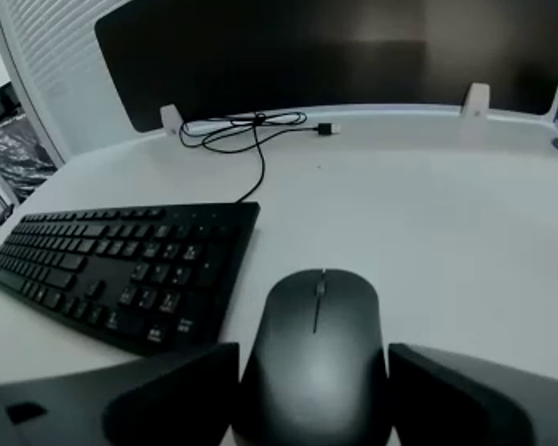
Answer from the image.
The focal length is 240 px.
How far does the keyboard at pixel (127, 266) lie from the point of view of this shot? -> 7.0 in.
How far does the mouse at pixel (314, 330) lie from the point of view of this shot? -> 3.7 in.
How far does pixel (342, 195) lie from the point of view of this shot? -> 8.6 in.
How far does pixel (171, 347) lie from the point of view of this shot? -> 4.9 in.
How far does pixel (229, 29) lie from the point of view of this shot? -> 12.2 in.
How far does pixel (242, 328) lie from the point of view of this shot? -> 5.6 in.
